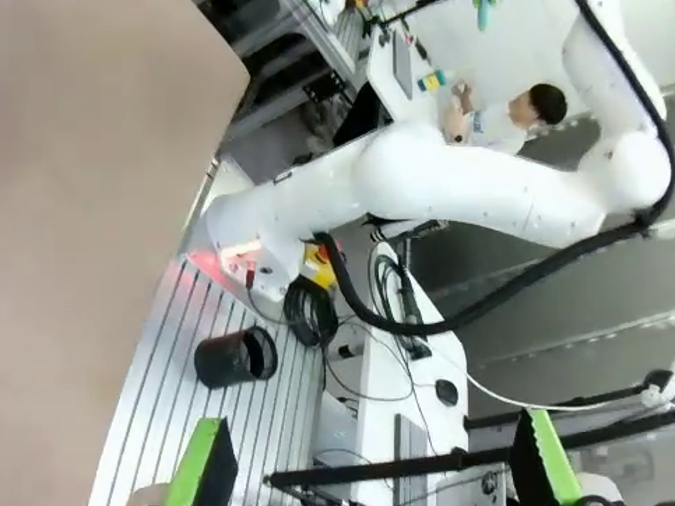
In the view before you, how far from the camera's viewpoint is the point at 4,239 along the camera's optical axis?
1.260 feet

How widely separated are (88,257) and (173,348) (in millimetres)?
277

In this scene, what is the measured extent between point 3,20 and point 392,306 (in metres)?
0.942

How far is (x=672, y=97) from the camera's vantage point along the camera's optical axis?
112.53 inches

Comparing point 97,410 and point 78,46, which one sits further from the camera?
point 78,46

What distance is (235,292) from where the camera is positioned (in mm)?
836

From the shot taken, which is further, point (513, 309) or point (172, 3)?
point (513, 309)

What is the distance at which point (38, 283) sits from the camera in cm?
40.5

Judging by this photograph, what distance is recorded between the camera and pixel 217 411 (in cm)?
74.0

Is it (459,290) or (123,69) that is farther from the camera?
(459,290)

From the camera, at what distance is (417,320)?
117.6 cm

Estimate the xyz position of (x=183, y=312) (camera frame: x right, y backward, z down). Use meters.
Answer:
(-0.233, -0.740, 0.089)

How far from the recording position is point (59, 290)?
0.423 metres

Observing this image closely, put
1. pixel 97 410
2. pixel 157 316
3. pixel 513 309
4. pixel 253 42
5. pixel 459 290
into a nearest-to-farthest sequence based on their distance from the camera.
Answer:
pixel 97 410 < pixel 157 316 < pixel 253 42 < pixel 513 309 < pixel 459 290

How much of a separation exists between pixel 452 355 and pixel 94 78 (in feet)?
3.826

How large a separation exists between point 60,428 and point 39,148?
27.2cm

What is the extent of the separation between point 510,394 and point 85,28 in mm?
2526

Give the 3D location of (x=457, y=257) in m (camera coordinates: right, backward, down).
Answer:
(0.785, -3.245, 0.027)

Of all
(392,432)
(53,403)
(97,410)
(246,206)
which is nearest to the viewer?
(53,403)

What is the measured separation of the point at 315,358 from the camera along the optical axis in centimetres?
100.6

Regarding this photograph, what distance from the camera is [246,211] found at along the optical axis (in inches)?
31.44

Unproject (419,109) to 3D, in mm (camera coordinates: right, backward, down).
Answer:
(350, -2071, -608)

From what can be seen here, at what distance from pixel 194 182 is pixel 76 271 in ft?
0.763
